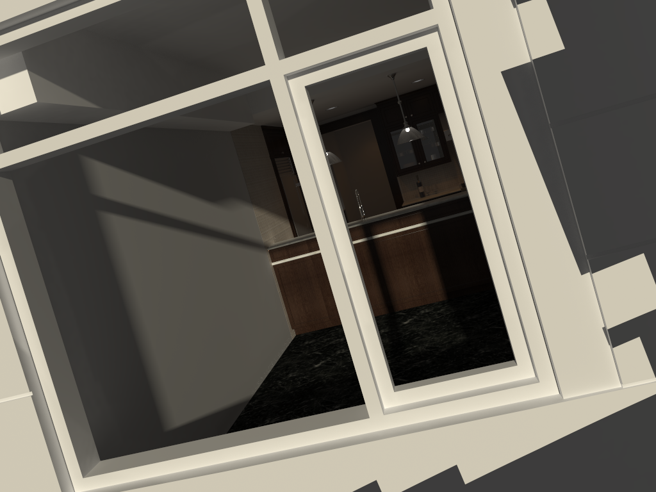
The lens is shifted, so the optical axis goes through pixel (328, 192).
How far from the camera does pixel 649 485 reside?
225cm

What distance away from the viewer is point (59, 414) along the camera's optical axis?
2.73m

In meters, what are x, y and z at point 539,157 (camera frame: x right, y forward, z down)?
(0.84, 2.23, -0.14)

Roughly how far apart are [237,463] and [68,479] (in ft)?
2.89

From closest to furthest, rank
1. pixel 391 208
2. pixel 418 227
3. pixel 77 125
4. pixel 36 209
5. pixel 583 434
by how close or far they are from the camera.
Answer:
pixel 583 434 < pixel 36 209 < pixel 77 125 < pixel 418 227 < pixel 391 208

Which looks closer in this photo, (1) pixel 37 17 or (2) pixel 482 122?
(2) pixel 482 122

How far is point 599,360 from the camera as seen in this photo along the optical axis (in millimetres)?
2258

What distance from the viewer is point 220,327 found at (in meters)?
4.83

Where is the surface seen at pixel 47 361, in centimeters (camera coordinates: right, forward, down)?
(-135, 272, 81)

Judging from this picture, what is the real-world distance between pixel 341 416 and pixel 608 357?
116 centimetres

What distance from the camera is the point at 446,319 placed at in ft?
18.4

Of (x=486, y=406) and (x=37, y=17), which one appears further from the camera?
(x=37, y=17)

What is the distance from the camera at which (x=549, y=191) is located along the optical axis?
7.33ft

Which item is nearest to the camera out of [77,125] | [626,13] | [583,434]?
[626,13]

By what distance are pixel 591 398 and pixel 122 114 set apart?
232 centimetres

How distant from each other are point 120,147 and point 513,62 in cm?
290

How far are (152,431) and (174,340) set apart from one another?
0.69 m

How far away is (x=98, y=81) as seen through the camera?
11.4 ft

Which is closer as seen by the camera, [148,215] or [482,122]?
[482,122]

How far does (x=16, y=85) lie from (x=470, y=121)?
2248mm

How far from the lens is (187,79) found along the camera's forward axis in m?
4.83

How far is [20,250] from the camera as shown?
2.75 meters

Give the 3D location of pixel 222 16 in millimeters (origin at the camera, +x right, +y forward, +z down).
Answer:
(-743, 3987, -1242)
